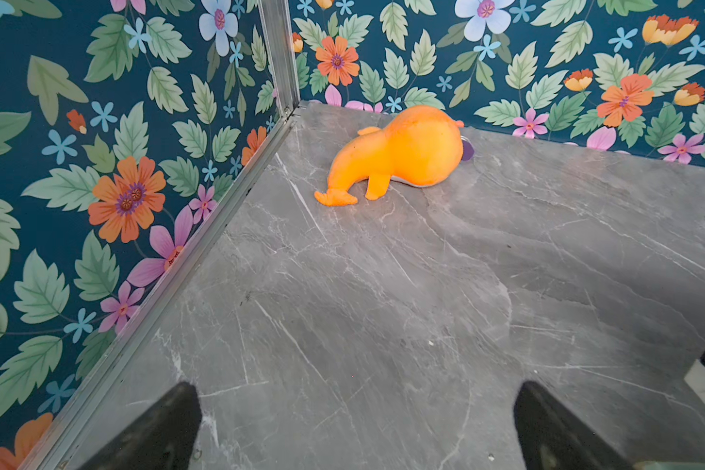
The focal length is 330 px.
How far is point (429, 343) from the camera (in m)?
0.350
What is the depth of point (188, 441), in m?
0.084
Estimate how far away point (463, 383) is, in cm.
32.4
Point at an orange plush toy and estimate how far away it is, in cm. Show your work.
Position in the image: (412, 151)
Endpoints: (330, 169), (460, 136)
Size in the image = √((460 - 330)² + (169 - 136)²) = 134 px
Physical size ≈ 18.7 cm
Distance = focal length · physical size / size in the image = 330 · 18.7 / 134 = 46.1 cm
